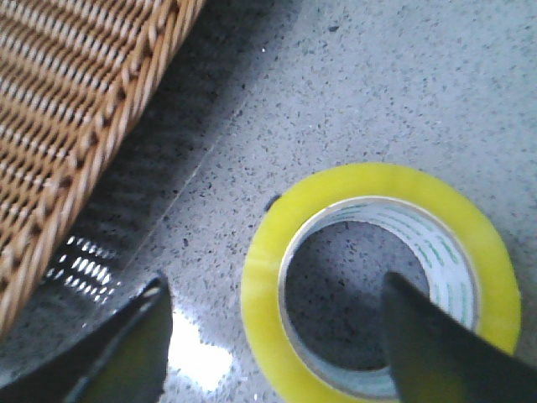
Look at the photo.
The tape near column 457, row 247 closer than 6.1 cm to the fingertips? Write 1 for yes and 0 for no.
0
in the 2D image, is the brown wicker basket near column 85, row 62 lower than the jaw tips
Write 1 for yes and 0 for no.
0.
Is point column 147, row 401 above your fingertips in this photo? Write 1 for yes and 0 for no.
0.
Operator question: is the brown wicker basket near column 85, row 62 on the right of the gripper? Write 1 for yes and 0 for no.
0
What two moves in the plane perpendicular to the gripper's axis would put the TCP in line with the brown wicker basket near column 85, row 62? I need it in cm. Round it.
Left: 11 cm / up: 6 cm.
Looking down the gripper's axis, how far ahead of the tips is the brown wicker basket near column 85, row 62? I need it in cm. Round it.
Approximately 15 cm.
